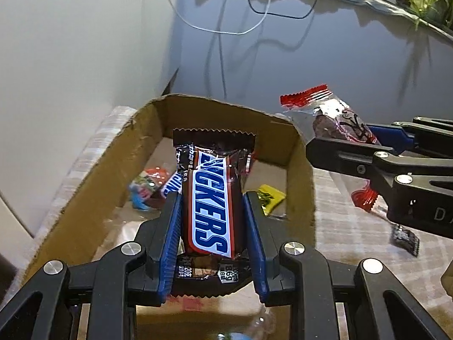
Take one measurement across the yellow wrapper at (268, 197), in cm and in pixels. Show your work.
Physical span ≈ 2.7 cm
Endpoints: (258, 187), (277, 206)
Apparent span = √((277 - 258)² + (206 - 187)²) = 27 px
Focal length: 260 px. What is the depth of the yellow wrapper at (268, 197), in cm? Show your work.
Distance = focal length · physical span / apparent span = 260 · 2.7 / 27 = 26.0 cm
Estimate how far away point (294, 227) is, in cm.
20.6
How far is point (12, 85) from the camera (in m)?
0.162
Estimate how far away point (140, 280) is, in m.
0.068
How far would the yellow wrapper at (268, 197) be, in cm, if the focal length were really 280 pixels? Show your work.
Distance = focal length · physical span / apparent span = 280 · 2.7 / 27 = 28.0 cm
